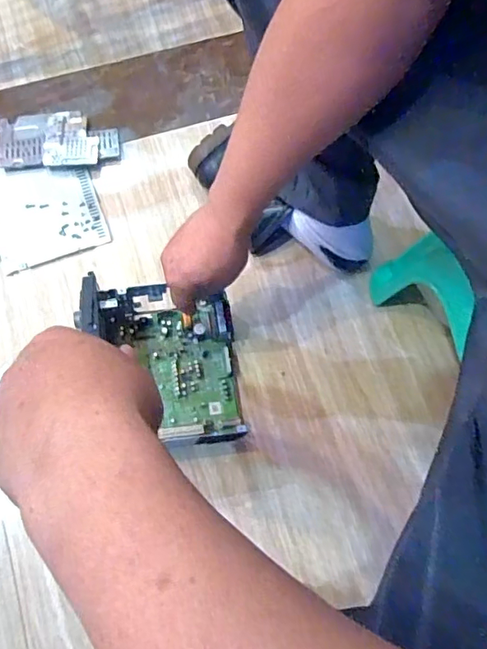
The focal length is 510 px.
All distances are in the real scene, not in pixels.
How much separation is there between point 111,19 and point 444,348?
73.5cm

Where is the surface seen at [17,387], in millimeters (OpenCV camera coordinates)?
(-103, 29, 225)

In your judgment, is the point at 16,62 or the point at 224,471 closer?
the point at 224,471

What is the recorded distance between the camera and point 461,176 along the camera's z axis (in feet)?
1.25

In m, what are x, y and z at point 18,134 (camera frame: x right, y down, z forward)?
(-0.345, -0.292, 0.753)

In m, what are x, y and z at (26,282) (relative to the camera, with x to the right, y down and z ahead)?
(-0.303, -0.059, 0.690)

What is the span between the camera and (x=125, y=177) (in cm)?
74.2

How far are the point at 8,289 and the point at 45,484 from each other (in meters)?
0.58

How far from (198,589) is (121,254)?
0.62 m

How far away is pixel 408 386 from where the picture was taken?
2.272 feet

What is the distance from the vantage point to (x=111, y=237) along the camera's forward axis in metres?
0.72

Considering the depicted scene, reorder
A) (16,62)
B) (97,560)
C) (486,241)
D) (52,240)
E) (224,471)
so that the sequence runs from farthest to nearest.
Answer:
1. (16,62)
2. (52,240)
3. (224,471)
4. (486,241)
5. (97,560)

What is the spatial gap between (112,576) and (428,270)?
0.51 m

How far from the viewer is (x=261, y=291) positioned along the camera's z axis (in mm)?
714

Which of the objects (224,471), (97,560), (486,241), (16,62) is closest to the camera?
(97,560)

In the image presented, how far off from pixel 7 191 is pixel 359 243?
50.7 centimetres

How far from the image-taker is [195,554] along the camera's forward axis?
0.15m

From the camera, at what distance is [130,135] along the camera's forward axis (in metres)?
0.77

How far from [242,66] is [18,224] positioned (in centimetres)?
43.5

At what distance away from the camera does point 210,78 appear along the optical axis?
81.3cm

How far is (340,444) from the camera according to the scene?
66.9 centimetres

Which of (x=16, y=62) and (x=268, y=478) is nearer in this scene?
(x=268, y=478)
